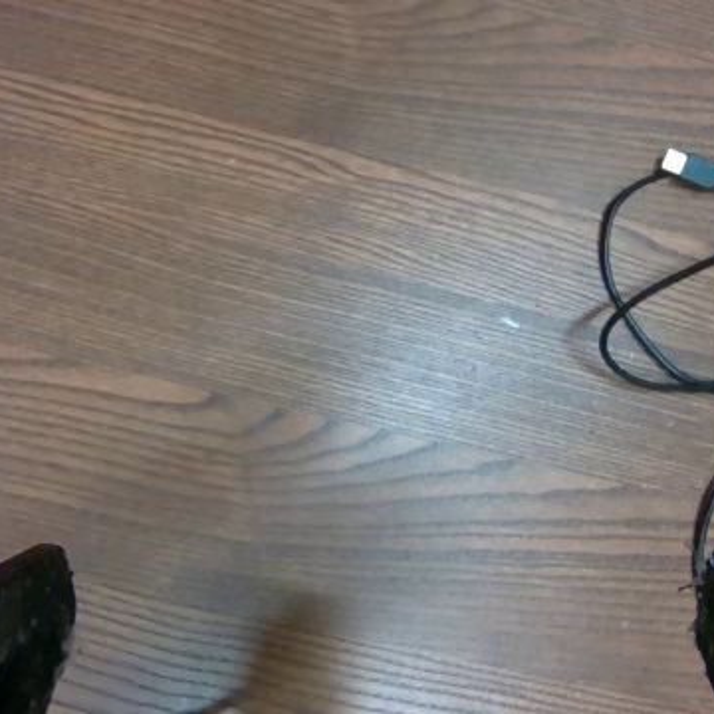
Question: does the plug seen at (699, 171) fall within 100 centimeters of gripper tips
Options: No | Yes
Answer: Yes

